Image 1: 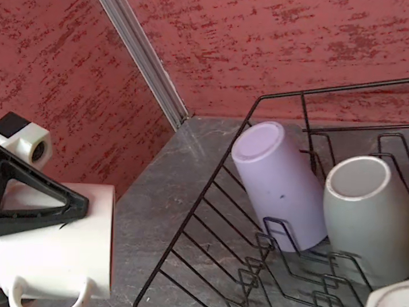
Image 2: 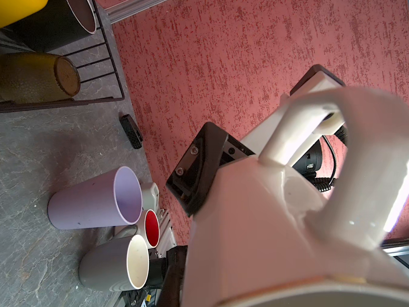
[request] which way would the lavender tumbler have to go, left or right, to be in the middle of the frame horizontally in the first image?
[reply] left
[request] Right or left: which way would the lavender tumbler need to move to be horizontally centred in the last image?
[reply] right
